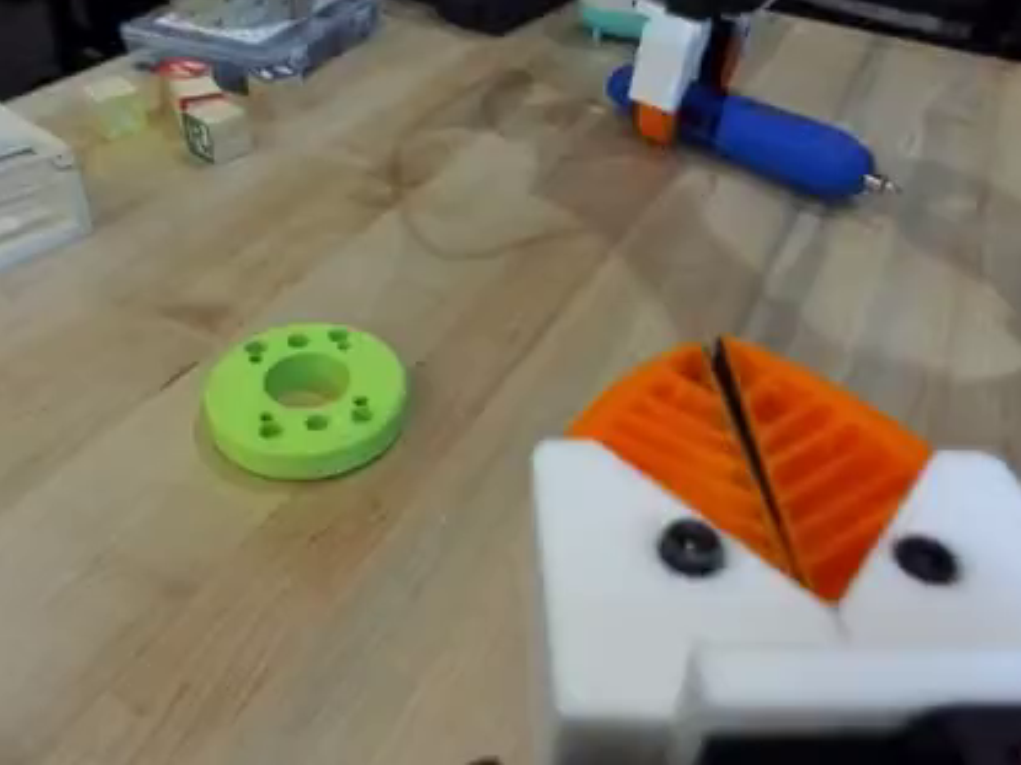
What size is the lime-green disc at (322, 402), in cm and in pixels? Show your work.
Physical size ≈ 8.5 cm
Edge pixels: (205, 402), (404, 402)
Apparent size = 404 − 205 = 199 px
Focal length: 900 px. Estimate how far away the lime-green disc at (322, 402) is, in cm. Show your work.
Depth = focal length × physical size / apparent size = 900 × 8.5 / 199 = 38.4 cm
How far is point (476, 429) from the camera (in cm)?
40.7
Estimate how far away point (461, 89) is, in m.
0.711
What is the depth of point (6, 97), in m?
2.567
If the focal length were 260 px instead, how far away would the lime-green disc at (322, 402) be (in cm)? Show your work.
Depth = focal length × physical size / apparent size = 260 × 8.5 / 199 = 11.1 cm
